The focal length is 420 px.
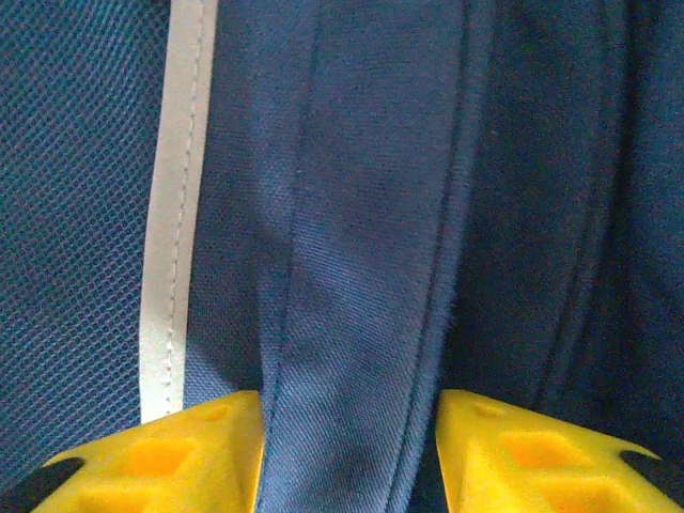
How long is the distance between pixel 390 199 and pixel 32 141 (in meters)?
0.081

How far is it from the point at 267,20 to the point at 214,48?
0.012 m

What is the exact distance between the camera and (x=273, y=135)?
8.8cm

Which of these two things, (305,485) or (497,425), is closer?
(497,425)

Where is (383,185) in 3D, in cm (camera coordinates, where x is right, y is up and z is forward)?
(0.8, 1.4, 8.3)

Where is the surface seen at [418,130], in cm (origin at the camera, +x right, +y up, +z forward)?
(1.4, 2.4, 8.0)

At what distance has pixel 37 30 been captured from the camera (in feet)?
0.295

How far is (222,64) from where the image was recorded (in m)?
0.087

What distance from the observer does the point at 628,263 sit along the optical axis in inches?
3.38

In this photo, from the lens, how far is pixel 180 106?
87 mm

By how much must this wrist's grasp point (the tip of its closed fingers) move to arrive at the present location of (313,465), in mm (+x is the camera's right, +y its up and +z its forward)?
(-8, -13, 0)

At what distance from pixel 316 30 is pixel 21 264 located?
0.280 ft

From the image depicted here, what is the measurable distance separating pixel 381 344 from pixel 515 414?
28 millimetres

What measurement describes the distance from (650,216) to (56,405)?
0.137 metres

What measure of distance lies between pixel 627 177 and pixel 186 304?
0.316 ft

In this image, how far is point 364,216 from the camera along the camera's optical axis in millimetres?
85

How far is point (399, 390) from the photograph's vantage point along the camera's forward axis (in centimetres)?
8.7

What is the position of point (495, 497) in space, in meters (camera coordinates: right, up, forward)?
(0.022, -0.035, 0.059)

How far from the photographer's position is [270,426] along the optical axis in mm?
93

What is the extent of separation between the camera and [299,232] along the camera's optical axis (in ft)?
0.292

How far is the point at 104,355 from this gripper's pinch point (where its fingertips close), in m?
0.058

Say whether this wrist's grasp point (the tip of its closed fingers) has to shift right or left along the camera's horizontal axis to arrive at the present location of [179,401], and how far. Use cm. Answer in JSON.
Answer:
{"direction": "left", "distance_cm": 4.0}
